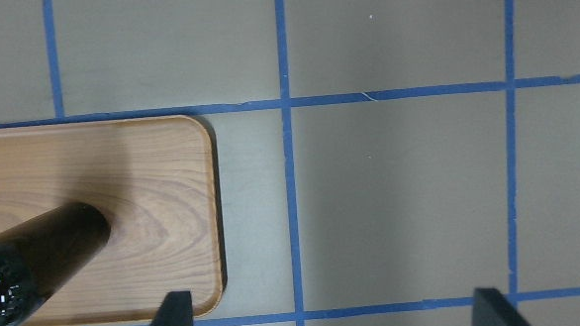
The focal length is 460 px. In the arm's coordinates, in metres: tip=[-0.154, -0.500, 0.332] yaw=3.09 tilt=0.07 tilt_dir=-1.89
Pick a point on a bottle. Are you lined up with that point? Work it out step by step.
Bottle: pixel (34, 253)
Where the gripper would land: (302, 172)
Gap right in the picture ≈ -0.214 m
Gap up in the picture ≈ -0.040 m
Picture right, in the arm's axes = (cos(yaw), sin(yaw)) = (cos(3.09), sin(3.09)) = (-0.999, 0.052)
Picture up, in the arm's axes = (-sin(yaw), cos(yaw)) = (-0.052, -0.999)
Move = gap right × picture right + gap up × picture up = -0.214 × (-0.999, 0.052) + (-0.040) × (-0.052, -0.999) = (0.216, 0.029) m
New position = tip + move = (-0.154, -0.500) + (0.216, 0.029) = (0.062, -0.471) m
Length of the move = √(0.216² + 0.029²) = 0.218 m
Lined up (within 0.02 m)? 0.218 ≥ 0.02, so no
